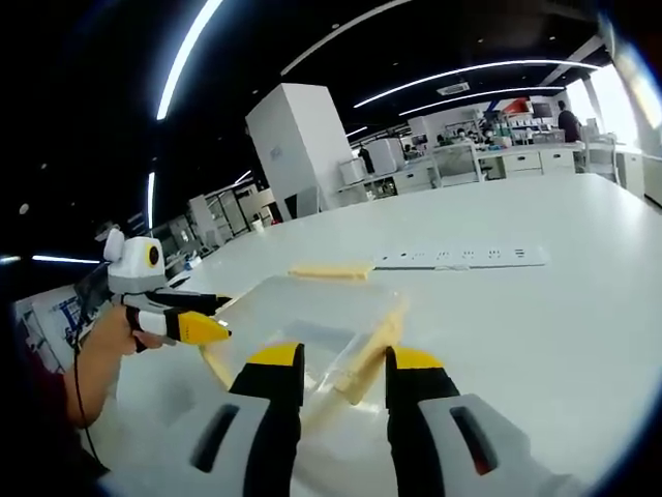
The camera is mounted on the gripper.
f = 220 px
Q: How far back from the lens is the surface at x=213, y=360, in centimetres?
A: ~14.5 centimetres.
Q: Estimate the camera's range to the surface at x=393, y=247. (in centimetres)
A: ~42.1 centimetres.
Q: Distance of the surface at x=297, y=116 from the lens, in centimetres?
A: ~255.5 centimetres.
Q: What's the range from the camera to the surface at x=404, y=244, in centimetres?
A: ~41.8 centimetres.
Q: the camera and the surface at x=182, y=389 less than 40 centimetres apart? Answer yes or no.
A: Yes.
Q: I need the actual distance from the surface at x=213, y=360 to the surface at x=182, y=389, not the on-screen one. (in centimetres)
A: ~18.0 centimetres.
